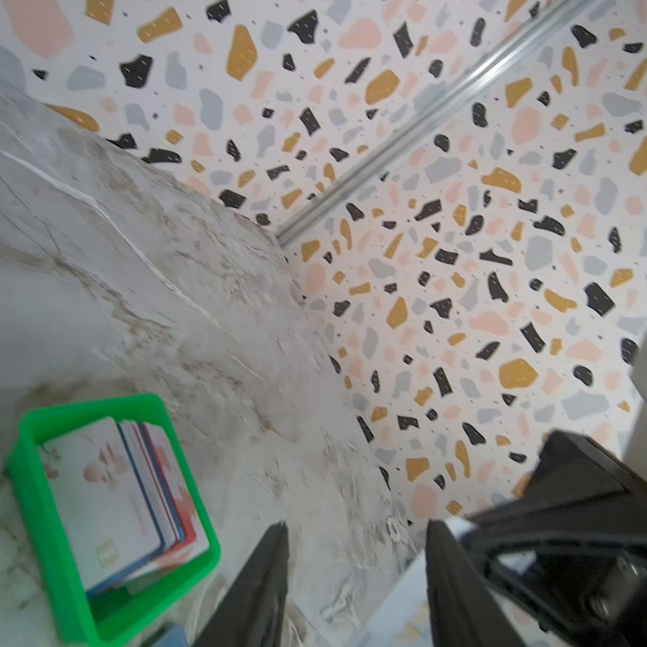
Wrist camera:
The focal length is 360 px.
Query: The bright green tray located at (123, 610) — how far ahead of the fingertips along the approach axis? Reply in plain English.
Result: Measured along the approach axis, the fingertips are short of the bright green tray located at (123, 610) by 6.6 centimetres.
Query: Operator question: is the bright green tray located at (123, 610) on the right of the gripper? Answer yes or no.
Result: no
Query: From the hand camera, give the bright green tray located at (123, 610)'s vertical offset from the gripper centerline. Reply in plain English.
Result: Looking through the wrist camera, the vertical separation between the gripper's forward line and the bright green tray located at (123, 610) is 15.4 centimetres down.
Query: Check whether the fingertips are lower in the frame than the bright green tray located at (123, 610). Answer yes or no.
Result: No.
